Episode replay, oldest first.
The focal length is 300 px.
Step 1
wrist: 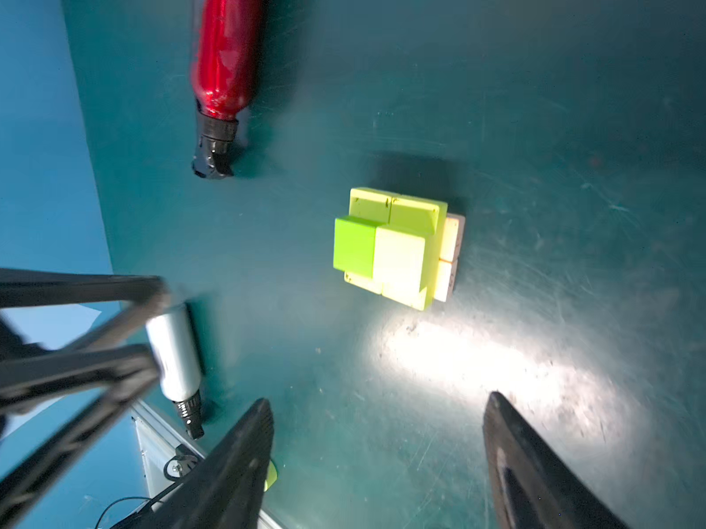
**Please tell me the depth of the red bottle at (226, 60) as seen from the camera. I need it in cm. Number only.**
21.8

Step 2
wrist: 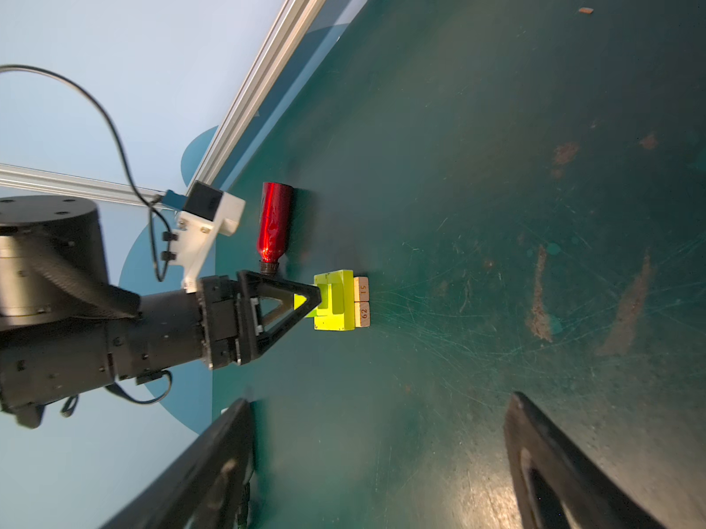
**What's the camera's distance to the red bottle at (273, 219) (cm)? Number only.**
46.7

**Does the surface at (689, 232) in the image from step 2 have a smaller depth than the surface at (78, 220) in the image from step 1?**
Yes.

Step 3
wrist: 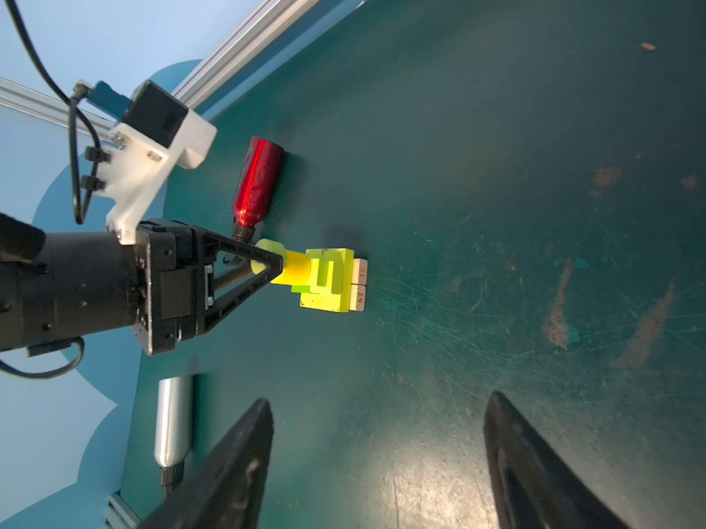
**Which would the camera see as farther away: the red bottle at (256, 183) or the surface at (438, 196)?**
red bottle at (256, 183)

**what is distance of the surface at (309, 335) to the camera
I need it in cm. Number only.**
36.3

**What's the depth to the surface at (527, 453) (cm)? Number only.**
7.3

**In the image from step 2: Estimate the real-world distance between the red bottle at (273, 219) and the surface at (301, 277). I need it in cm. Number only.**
9.6

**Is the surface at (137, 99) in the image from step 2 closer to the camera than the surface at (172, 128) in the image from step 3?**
No.

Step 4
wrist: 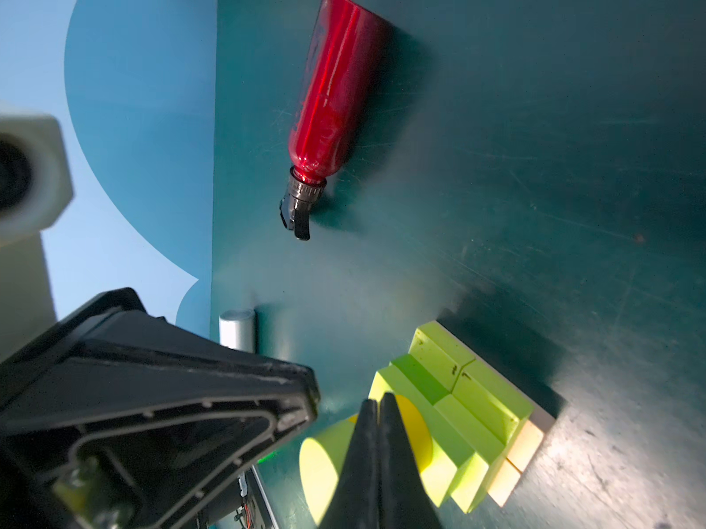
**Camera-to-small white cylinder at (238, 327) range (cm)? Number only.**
42.2

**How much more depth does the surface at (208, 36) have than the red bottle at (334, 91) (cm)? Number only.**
32.6

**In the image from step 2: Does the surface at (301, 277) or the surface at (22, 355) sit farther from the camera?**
surface at (301, 277)

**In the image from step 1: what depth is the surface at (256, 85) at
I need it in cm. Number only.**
25.3

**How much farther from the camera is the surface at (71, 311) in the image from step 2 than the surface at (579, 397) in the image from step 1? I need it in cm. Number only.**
3.3

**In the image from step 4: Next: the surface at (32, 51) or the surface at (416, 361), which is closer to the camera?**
surface at (416, 361)

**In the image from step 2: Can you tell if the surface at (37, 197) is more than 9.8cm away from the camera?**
Yes.

